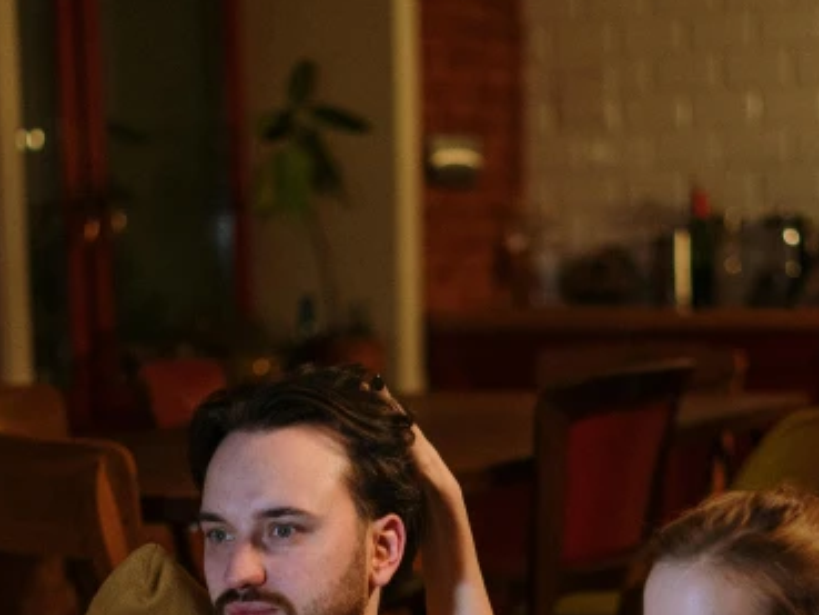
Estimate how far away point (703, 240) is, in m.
6.359
